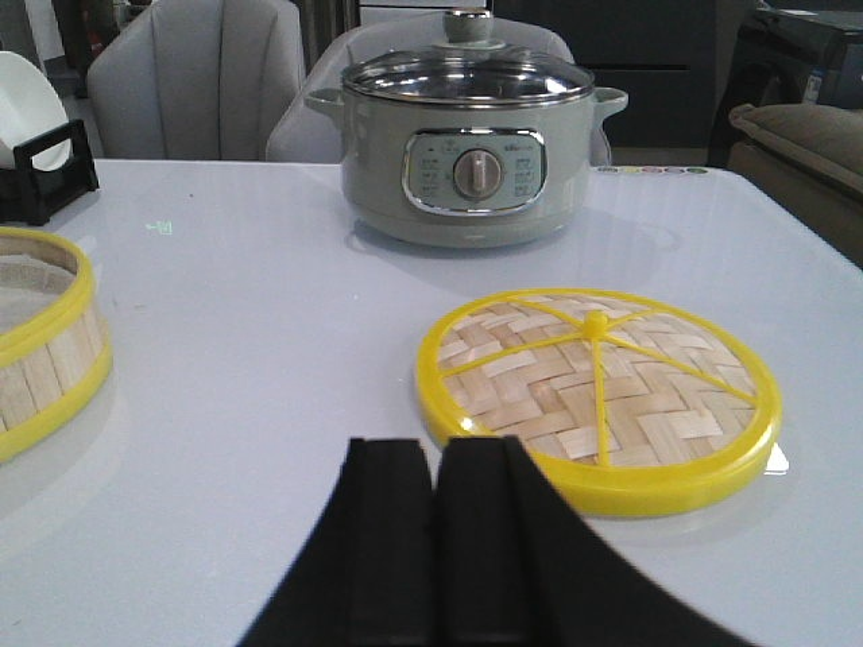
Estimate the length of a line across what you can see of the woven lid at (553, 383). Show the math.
Physical span ~ 20.8 cm
Opposite edges: (425, 341), (767, 455)
Span in pixels = sqrt((767 - 425)**2 + (455 - 341)**2) = 360 px
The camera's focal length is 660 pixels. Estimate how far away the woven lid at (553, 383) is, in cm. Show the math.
Depth = focal length * physical span / span in pixels = 660 * 20.8 / 360 = 38.1 cm
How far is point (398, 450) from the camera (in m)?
0.111
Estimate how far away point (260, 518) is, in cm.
33.2
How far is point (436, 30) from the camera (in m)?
0.995
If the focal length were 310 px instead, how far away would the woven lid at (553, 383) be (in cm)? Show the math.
Depth = focal length * physical span / span in pixels = 310 * 20.8 / 360 = 17.9 cm
